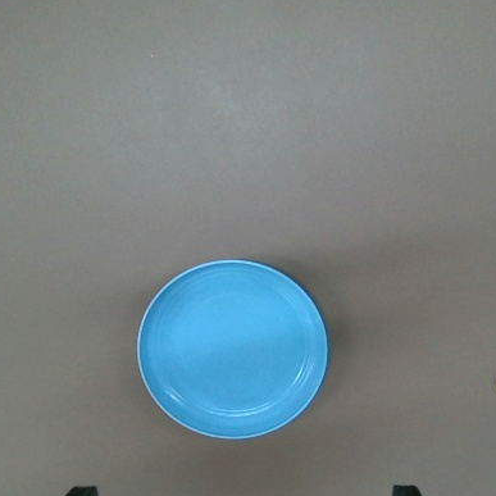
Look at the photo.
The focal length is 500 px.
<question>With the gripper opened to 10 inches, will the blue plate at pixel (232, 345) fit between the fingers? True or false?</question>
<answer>true</answer>
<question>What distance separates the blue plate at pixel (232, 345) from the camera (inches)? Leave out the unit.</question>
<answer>21.1</answer>
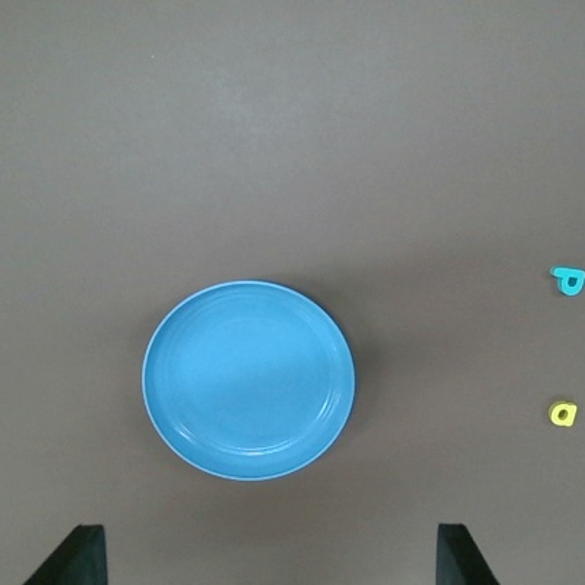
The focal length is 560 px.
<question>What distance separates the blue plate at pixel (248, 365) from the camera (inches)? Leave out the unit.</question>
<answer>21.2</answer>
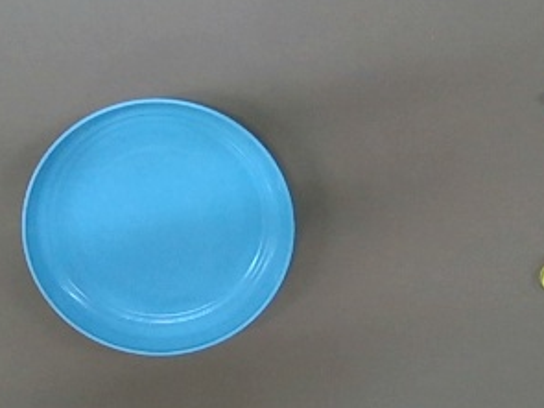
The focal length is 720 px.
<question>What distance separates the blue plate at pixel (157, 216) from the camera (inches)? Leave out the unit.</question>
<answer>21.2</answer>
